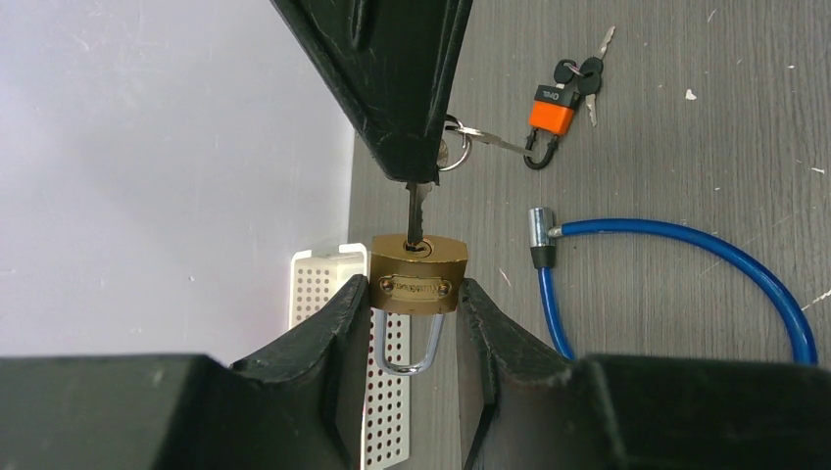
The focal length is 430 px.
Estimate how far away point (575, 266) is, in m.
0.411
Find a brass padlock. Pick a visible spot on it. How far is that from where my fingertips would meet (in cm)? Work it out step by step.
Where the fingertips would meet: at (408, 288), depth: about 14.9 cm
Brass padlock: at (416, 274), depth: about 12.8 cm
Forward = object depth - fingertip depth = 12.8 - 14.9 = -2.1 cm
Right of the fingertips: about 0.3 cm
Down from the fingertips: about -0.7 cm
Total distance = sqrt(forward^2 + right^2 + down^2) = sqrt((-2.1)^2 + 0.3^2 + (-0.7)^2) = 2.2 cm
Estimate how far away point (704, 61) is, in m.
0.344
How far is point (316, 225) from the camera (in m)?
0.718
